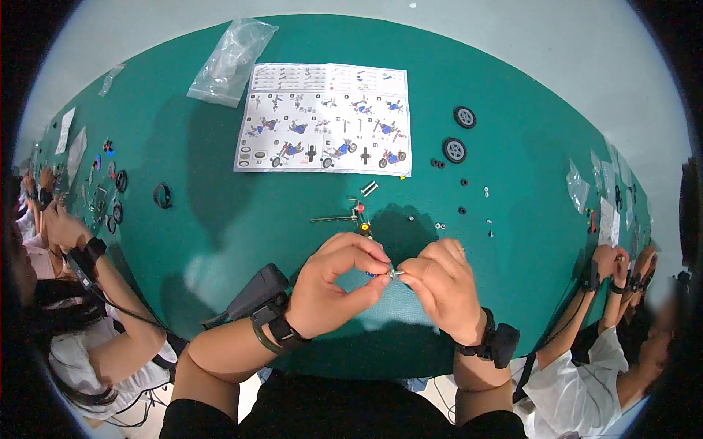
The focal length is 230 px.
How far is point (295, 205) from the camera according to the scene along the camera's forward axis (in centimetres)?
27.2

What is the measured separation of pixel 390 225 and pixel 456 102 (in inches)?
8.70

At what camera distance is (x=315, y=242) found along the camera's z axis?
273 millimetres

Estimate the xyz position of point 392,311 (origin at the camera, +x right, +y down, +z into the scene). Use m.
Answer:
(0.052, 0.130, 0.281)

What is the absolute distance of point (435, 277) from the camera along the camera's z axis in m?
0.185

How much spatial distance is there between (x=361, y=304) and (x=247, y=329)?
133 millimetres

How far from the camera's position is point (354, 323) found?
0.280 m

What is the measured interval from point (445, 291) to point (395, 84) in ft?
0.914

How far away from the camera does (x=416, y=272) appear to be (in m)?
0.196

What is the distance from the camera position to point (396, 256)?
28.5cm

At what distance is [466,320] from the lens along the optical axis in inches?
7.67

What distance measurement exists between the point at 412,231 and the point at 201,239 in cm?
28.6

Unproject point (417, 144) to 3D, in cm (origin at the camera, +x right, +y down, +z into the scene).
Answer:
(8.6, -9.5, 28.6)

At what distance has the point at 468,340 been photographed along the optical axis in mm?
207

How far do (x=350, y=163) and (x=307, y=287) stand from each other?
0.158m

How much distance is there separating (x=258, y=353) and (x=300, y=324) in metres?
0.068

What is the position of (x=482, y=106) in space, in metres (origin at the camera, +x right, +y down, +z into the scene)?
(0.213, -0.178, 0.298)

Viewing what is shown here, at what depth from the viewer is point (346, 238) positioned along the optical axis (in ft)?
0.718
